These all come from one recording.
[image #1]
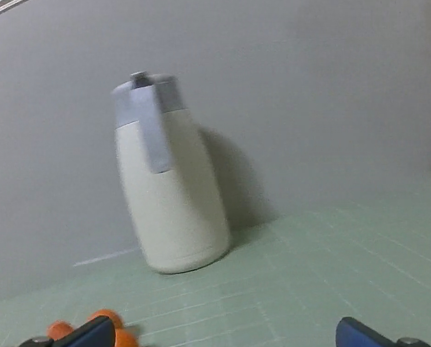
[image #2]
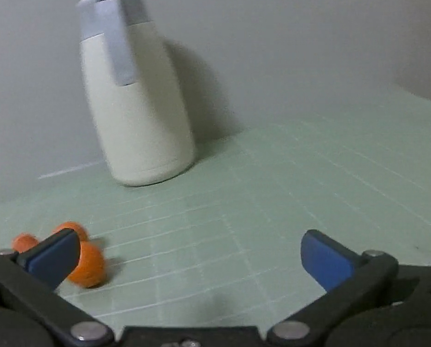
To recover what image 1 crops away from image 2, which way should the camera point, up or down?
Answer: down
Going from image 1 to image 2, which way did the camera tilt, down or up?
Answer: down
